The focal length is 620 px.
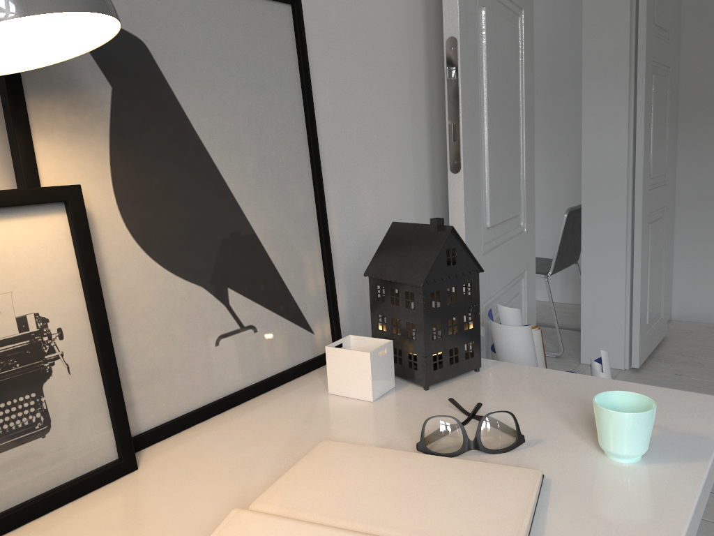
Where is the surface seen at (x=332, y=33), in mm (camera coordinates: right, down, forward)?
(-45, -436, 1163)

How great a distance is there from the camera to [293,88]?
39.7 inches

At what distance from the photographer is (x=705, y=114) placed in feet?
12.0

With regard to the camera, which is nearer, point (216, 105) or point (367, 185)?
point (216, 105)

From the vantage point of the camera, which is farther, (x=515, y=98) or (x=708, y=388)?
(x=708, y=388)

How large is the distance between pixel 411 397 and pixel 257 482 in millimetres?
288

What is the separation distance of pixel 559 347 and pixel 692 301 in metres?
1.06

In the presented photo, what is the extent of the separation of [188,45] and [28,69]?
11.3 inches

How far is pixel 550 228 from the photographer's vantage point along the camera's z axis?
175 inches

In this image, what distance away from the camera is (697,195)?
3769mm

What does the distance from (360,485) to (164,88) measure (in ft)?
1.82

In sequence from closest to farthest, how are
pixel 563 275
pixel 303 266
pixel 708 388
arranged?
pixel 303 266 → pixel 708 388 → pixel 563 275

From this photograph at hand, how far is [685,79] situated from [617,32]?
115 centimetres

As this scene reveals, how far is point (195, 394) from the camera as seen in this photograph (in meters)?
0.85

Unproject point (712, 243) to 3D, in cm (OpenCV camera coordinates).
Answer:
(217, -14, 376)

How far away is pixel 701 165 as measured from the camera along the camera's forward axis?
373 centimetres

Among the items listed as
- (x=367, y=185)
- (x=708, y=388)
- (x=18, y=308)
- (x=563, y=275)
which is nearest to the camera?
(x=18, y=308)

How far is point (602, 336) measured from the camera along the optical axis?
3131mm

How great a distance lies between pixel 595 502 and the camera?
1.98ft

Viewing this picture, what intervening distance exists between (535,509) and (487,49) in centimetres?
108

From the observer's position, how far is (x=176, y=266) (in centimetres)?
83

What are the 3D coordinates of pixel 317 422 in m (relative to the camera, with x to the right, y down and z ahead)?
(-0.05, 0.21, 0.82)
